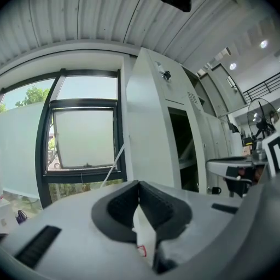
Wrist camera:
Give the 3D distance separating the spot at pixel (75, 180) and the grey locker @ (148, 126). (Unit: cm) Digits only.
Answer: 84.3
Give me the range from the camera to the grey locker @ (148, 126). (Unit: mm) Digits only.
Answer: 339
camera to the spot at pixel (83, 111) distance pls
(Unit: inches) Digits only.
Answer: 34.0
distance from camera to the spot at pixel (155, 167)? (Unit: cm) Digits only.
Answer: 30.7
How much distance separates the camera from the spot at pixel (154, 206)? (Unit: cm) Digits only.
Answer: 7.2
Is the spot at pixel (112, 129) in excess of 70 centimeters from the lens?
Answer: Yep.
